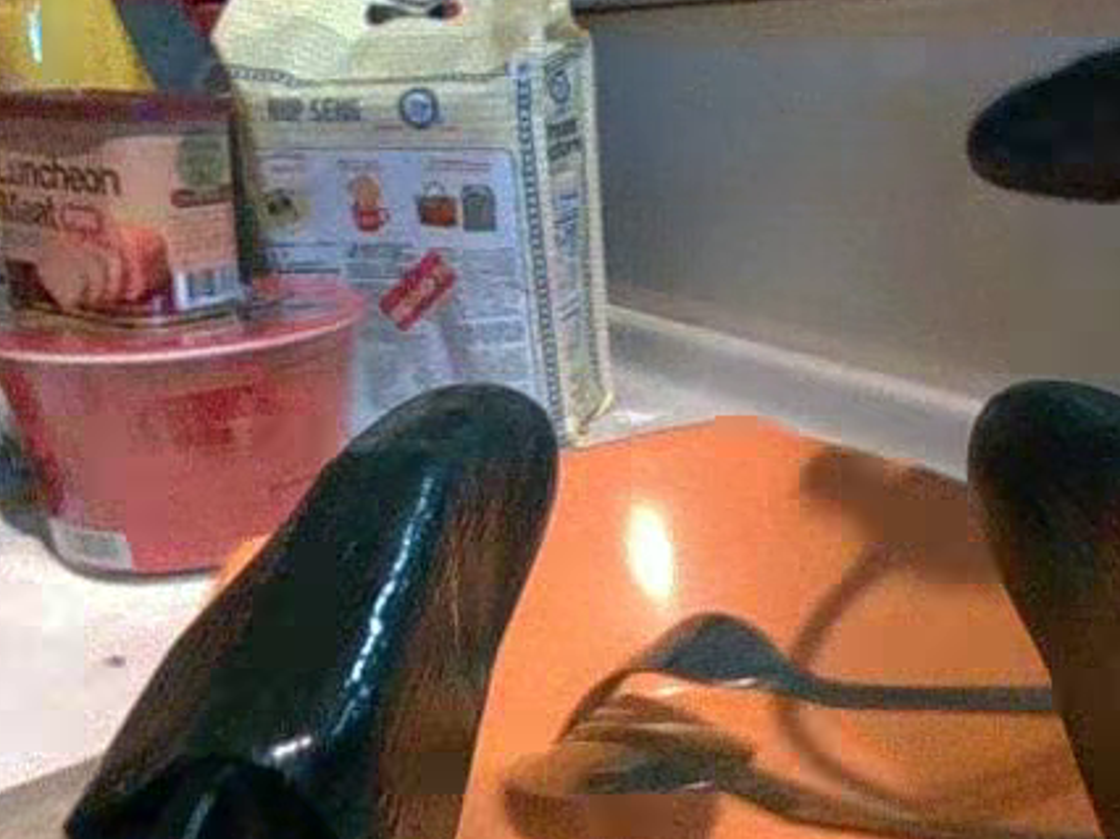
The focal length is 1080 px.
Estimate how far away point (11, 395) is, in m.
0.278
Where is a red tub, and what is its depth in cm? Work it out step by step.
Pixel: (172, 414)
Opposite edges: (171, 322), (204, 570)
Apparent span = sqrt((204 - 171)**2 + (570 - 322)**2) = 250 px
Real span ~ 6.7 cm
Distance from the camera = focal length * real span / apparent span = 1080 * 6.7 / 250 = 28.9 cm
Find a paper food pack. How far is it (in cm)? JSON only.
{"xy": [427, 177], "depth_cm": 32.1}
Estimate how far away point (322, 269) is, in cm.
33.4
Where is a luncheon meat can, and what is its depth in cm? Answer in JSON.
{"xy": [106, 198], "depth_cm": 28.0}
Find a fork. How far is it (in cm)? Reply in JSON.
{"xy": [679, 764], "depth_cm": 20.7}
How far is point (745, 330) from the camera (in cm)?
41.3
